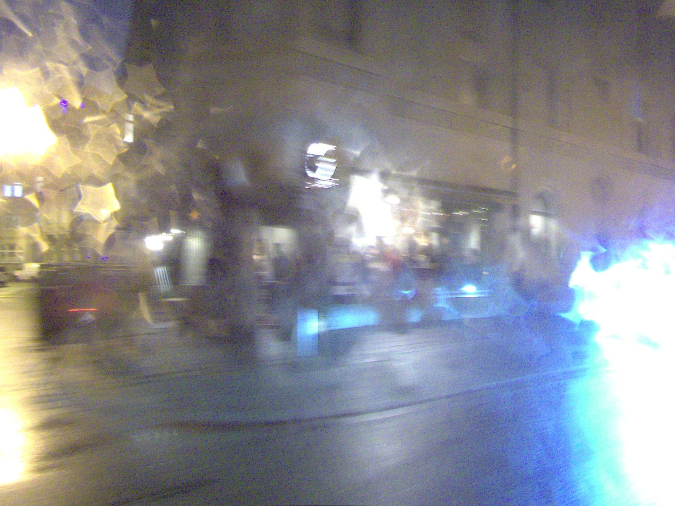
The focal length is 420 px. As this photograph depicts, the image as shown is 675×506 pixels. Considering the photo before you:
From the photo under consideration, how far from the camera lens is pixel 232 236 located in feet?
29.5

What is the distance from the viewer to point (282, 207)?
8177mm

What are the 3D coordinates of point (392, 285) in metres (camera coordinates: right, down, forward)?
(1.36, 0.79, 10.42)

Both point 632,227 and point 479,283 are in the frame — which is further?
point 632,227

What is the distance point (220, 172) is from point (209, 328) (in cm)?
303

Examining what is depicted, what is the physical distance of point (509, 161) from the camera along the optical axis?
1201cm

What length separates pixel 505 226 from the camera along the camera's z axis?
1187 centimetres

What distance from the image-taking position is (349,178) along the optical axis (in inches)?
345

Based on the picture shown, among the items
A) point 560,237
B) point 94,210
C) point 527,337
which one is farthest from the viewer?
point 560,237

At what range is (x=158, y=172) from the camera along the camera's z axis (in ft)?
27.8

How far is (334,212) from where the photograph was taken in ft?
29.2

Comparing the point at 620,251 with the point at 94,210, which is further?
the point at 620,251

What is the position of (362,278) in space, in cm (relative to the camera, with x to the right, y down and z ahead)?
(51, 52, 874)

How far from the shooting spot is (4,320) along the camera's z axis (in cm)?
1090

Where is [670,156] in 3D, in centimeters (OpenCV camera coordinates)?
(1409, -392, 1810)

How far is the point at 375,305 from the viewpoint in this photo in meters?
9.31

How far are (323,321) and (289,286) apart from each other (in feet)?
7.25

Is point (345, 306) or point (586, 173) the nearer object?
point (345, 306)

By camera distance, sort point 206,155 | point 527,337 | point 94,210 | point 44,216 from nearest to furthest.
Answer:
1. point 94,210
2. point 527,337
3. point 206,155
4. point 44,216

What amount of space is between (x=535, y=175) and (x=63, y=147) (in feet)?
151

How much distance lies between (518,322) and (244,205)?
6931 millimetres

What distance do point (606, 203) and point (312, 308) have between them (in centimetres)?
1229

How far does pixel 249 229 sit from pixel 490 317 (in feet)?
21.4
